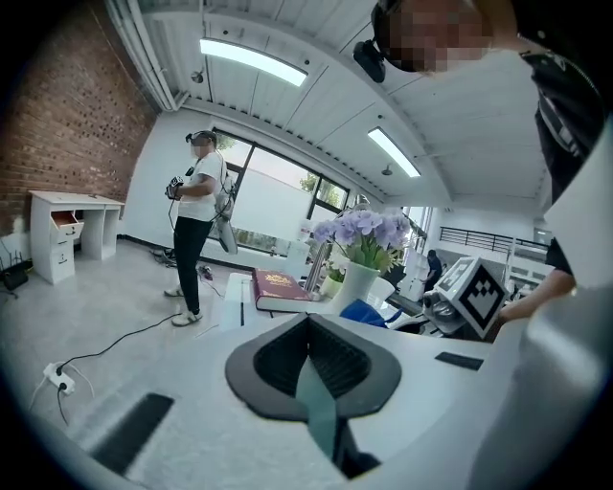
The spot at pixel (298, 200) appears at a camera distance of 3.2 m.
The spot at pixel (317, 201) appears at a camera distance of 3.4 m.
The spot at pixel (334, 277) appears at a camera distance of 0.6 m.
The spot at pixel (264, 211) appears at a camera distance of 2.9 m.
The spot at pixel (249, 291) appears at a camera distance of 0.4 m.
The spot at pixel (433, 211) appears at a camera distance of 4.1 m.
The camera is separated from the spot at pixel (220, 144) by 2.3 m.
